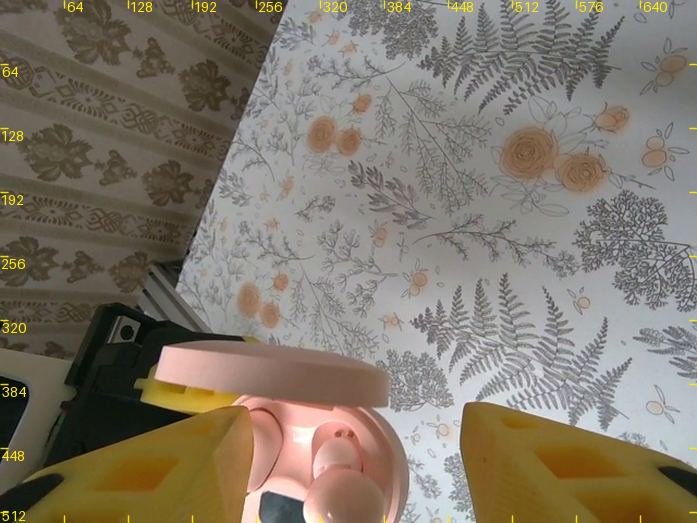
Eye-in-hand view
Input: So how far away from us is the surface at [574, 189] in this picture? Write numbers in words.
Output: Two hundred ninety-seven millimetres
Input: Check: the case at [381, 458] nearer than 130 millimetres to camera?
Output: Yes
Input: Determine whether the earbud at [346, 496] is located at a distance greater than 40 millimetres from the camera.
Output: Yes
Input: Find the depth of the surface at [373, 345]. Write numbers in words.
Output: Three hundred eighty-four millimetres
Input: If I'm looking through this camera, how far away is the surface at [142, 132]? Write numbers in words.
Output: Five hundred thirty-six millimetres
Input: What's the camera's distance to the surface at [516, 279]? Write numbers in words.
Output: Three hundred fourteen millimetres
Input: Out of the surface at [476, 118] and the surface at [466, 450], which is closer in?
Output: The surface at [466, 450]
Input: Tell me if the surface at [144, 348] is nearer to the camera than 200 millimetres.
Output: Yes
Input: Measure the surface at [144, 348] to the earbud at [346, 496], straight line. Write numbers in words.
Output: Ninety-three millimetres
